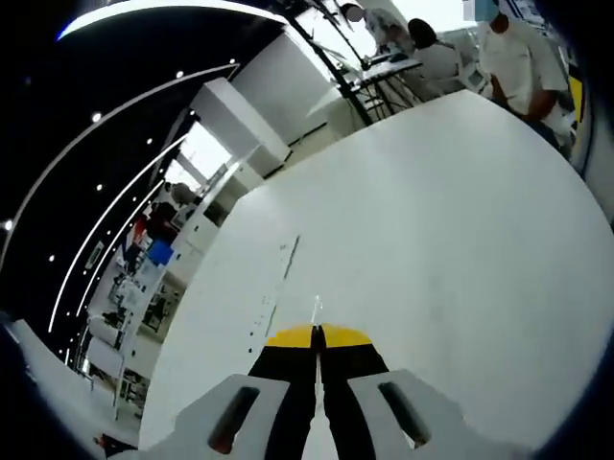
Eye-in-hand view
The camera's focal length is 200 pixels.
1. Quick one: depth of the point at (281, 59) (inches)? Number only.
133.3
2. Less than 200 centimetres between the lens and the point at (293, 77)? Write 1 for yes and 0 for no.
0
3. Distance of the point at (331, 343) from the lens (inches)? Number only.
3.2
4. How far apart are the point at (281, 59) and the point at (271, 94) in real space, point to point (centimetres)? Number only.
94.2
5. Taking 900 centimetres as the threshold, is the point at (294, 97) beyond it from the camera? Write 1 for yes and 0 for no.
0
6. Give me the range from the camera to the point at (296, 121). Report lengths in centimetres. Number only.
454.2
